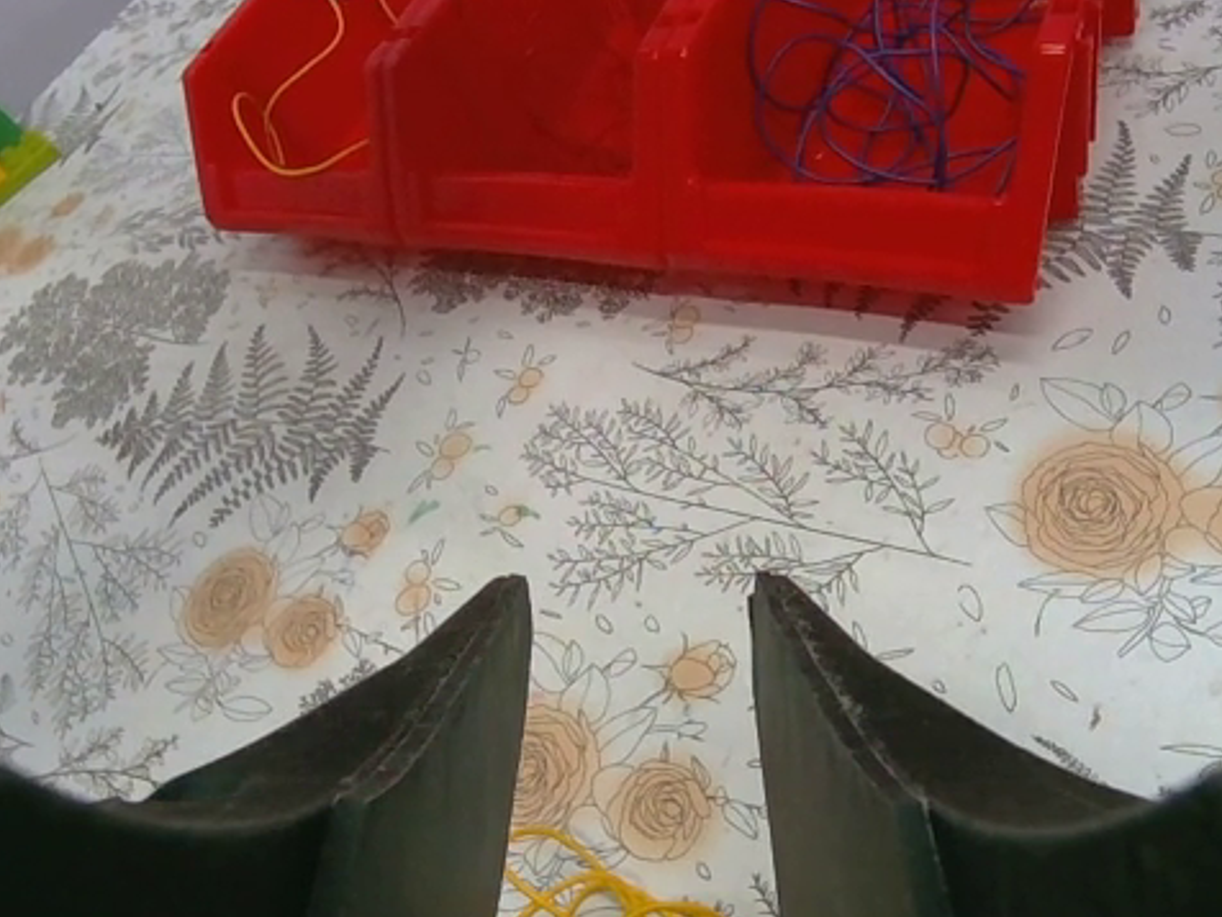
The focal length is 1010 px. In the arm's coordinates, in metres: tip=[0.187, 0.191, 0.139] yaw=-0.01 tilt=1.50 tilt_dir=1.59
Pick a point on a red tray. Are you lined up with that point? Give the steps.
Red tray: pixel (553, 106)
Spot straight below the gripper: (827, 835)
Error right in the image: about -0.085 m
Error up in the image: about 0.313 m
Image right, in the arm's axes = (cos(yaw), sin(yaw)) = (cos(-0.01), sin(-0.01)) = (1.000, -0.010)
Image up, in the arm's axes = (-sin(yaw), cos(yaw)) = (0.010, 1.000)
Move = error right * image right + error up * image up = -0.085 * (1.000, -0.010) + 0.313 * (0.010, 1.000) = (-0.082, 0.314) m
New position = tip + move = (0.187, 0.191) + (-0.082, 0.314) = (0.105, 0.505) m
Distance to move = sqrt((-0.082)^2 + 0.314^2) = 0.325 m
Lined up (within 0.02 m)? 0.325 >= 0.02, so no
